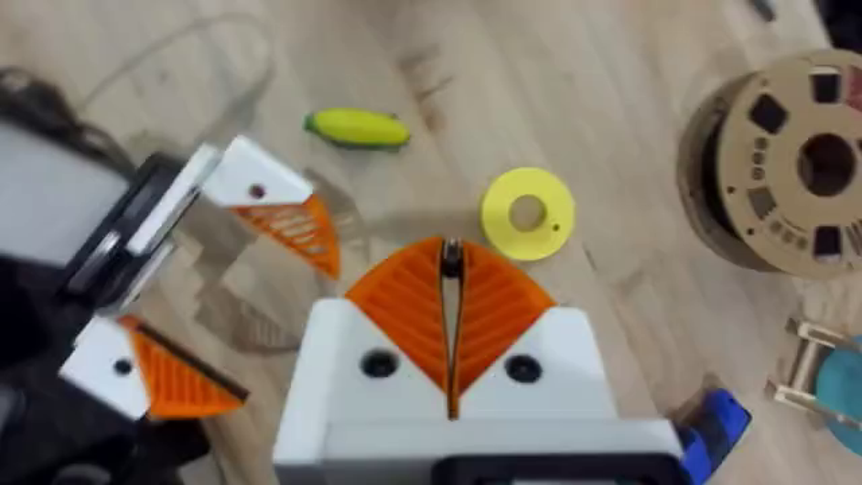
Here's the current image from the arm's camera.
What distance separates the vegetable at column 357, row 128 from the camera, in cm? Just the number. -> 43.3
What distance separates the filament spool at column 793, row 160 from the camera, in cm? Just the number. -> 43.0
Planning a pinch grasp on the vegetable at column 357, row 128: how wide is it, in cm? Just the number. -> 3.4
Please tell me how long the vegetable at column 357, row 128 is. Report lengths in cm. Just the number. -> 9.3
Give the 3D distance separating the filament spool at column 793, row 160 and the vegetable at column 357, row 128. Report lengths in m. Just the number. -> 0.383
